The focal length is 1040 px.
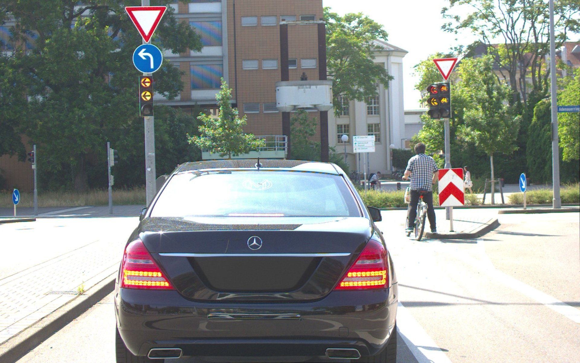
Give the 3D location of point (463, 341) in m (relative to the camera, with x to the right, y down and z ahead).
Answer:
(1.49, 1.38, 8.80)

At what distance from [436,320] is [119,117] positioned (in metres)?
51.1

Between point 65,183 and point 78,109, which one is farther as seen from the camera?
point 65,183

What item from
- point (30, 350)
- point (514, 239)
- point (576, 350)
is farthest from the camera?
point (514, 239)

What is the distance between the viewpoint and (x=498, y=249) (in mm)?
18098

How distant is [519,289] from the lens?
1254cm

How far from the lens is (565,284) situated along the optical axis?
13.1 meters

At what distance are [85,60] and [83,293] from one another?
4863 cm

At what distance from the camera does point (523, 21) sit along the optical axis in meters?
73.4

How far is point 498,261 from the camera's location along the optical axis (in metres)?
15.9

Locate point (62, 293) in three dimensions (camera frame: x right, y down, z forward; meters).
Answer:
(-2.39, 1.22, 10.99)

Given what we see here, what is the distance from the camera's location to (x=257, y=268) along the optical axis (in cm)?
611

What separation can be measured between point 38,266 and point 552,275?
743 cm

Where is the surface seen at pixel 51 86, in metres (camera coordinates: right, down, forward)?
(-16.03, -6.10, 70.08)

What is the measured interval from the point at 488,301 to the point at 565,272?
3.27 meters

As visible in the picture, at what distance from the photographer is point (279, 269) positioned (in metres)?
6.08

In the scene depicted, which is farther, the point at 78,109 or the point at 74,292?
the point at 78,109

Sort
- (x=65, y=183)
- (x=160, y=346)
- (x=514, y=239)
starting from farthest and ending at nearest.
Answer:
(x=65, y=183), (x=514, y=239), (x=160, y=346)

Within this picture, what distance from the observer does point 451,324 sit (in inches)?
386

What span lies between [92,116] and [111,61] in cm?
562

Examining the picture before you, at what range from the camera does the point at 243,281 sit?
237 inches

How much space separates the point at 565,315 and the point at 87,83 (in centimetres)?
5274

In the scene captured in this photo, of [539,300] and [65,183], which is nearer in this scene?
[539,300]
